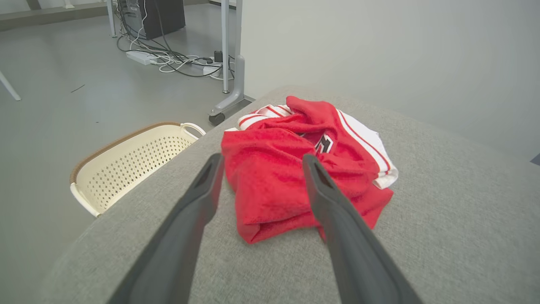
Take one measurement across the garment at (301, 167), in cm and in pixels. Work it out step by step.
Real size ≈ 16.0 cm
Edges: (227, 182), (386, 151)
Size in pixels = sqrt((386 - 227)^2 + (182 - 151)^2) = 162 px
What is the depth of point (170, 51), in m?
1.431
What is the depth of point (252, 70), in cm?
85.5
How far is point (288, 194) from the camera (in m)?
0.154
